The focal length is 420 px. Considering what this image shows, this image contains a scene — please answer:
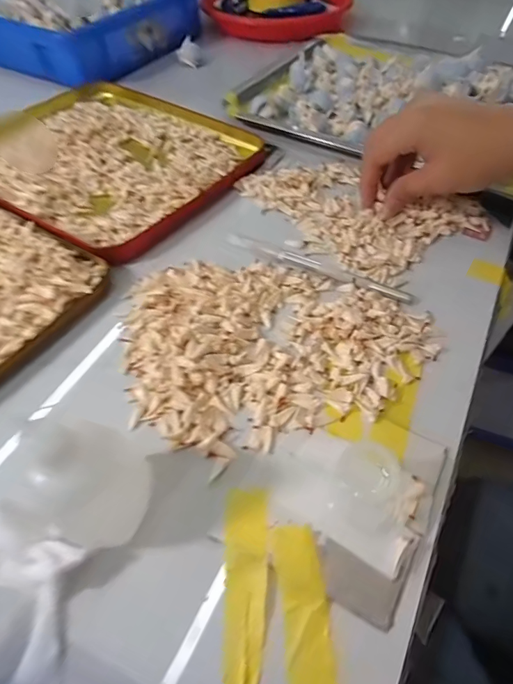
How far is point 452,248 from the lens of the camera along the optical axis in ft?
1.032

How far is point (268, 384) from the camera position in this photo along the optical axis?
0.816 ft

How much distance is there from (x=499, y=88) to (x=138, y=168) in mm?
345

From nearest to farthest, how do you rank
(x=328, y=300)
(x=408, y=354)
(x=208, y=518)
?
(x=208, y=518) → (x=408, y=354) → (x=328, y=300)

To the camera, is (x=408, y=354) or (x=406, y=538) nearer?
(x=406, y=538)

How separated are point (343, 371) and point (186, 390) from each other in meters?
0.093

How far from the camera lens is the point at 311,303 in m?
0.284

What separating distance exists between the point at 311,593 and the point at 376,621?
0.030 m

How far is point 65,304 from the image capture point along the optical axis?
0.296 metres

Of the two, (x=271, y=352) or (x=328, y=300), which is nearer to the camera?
(x=271, y=352)

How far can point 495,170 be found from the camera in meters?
0.260

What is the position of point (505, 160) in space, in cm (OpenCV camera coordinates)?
(16.3, -11.9, 25.3)

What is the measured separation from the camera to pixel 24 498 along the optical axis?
19.7 cm

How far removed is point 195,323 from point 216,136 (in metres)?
0.249

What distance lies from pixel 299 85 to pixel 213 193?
21.0 centimetres

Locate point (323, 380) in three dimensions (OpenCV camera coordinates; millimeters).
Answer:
(41, 23, 249)

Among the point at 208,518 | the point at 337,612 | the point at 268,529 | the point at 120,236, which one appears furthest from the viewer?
the point at 120,236

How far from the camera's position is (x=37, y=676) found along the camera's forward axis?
0.599ft

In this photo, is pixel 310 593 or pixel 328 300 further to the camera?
pixel 328 300

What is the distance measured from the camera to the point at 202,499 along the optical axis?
23.8 centimetres

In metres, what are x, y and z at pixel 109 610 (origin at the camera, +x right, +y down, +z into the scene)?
(-0.066, 0.124, 0.207)

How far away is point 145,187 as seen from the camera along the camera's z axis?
0.379m

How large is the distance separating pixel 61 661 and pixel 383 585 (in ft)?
0.452
